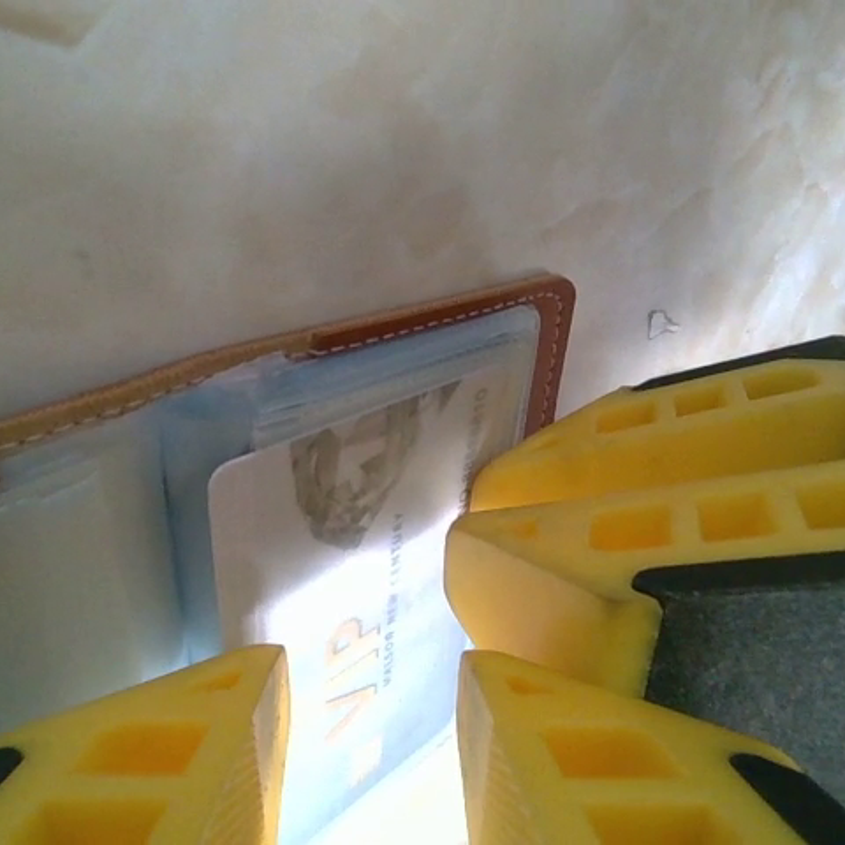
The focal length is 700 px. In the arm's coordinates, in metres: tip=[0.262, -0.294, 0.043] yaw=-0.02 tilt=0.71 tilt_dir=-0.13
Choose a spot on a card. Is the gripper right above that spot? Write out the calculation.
Card: at (319, 564)
Spot straight below the gripper: (316, 626)
Offset right in the image ≈ 0.001 m
Offset up in the image ≈ 0.011 m
Image right, in the arm's axes = (cos(yaw), sin(yaw)) = (cos(-0.02), sin(-0.02)) = (1.000, -0.020)
Image up, in the arm's axes = (-sin(yaw), cos(yaw)) = (0.020, 1.000)
Move = offset right × image right + offset up × image up = 0.001 × (1.000, -0.020) + 0.011 × (0.020, 1.000) = (0.001, 0.011) m
Target = tip + move = (0.262, -0.294) + (0.001, 0.011) = (0.263, -0.283) m
Distance to move = √(0.001² + 0.011²) = 0.011 m
Lined up (within 0.02 m)? 0.011 < 0.02, so yes
